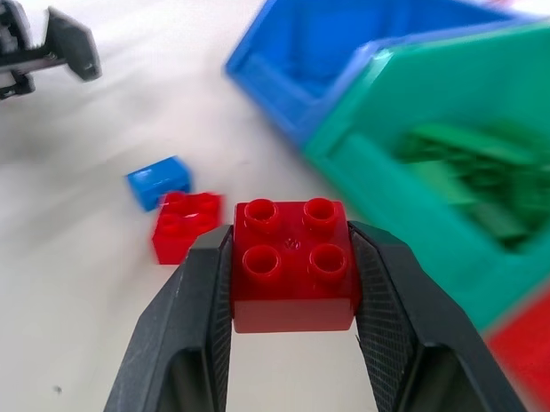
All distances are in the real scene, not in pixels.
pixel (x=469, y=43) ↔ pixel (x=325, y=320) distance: 20 centimetres
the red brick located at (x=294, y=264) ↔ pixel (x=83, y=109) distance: 28 centimetres
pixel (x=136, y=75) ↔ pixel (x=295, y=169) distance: 21 centimetres
